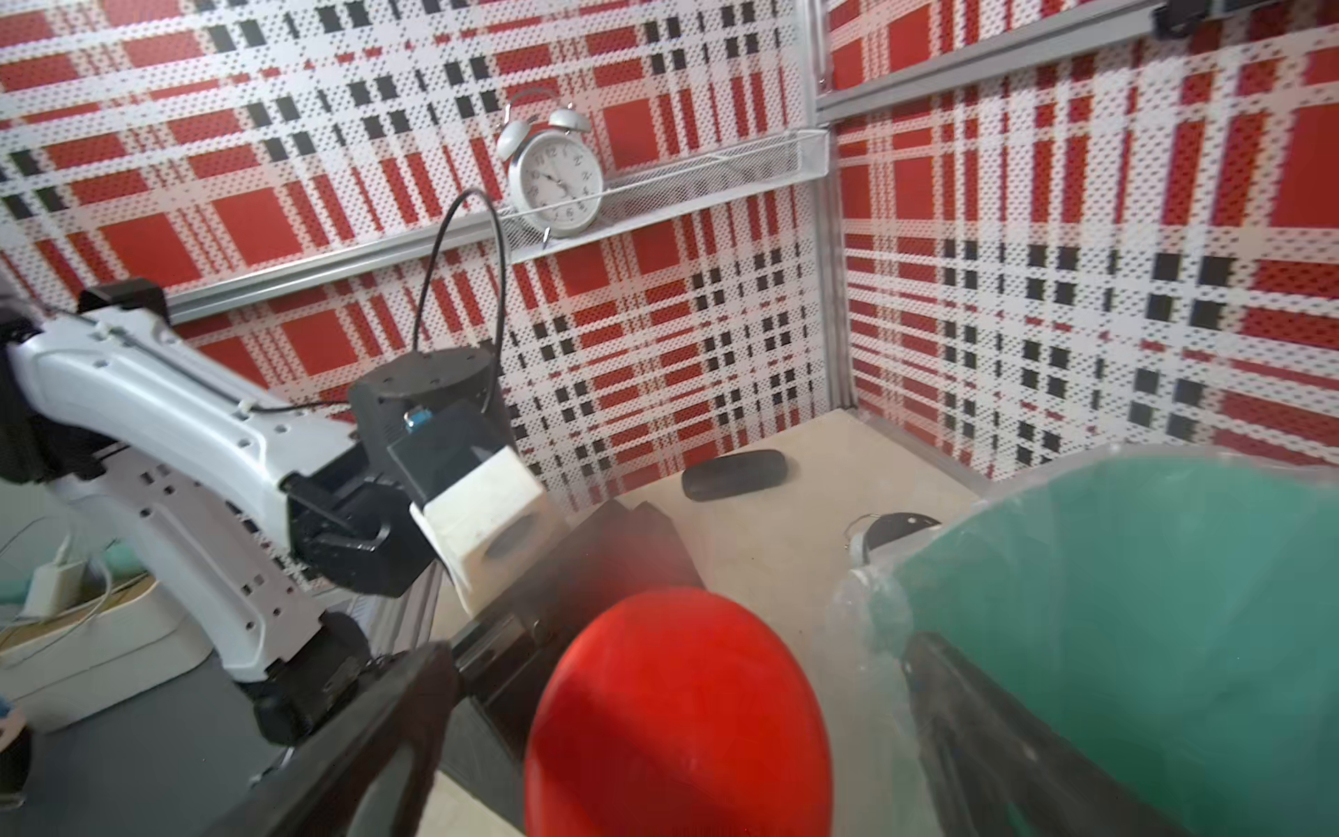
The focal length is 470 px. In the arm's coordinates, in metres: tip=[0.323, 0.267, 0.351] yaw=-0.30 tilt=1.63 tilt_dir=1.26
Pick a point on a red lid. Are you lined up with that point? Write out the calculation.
Red lid: at (674, 717)
Spot straight below the gripper: (676, 679)
Gap right in the picture: about -0.001 m
Gap up in the picture: about -0.007 m
Picture right, in the arm's axes = (cos(yaw), sin(yaw)) = (cos(-0.30), sin(-0.30)) = (0.955, -0.296)
Picture up, in the arm's axes = (-sin(yaw), cos(yaw)) = (0.296, 0.955)
Move = gap right * picture right + gap up * picture up = -0.001 * (0.955, -0.296) + (-0.007) * (0.296, 0.955) = (-0.003, -0.006) m
Target = tip + move = (0.323, 0.267) + (-0.003, -0.006) = (0.320, 0.261) m
Distance to move = sqrt((-0.003)^2 + (-0.006)^2) = 0.007 m
Lined up (within 0.02 m)? 0.007 < 0.02, so yes
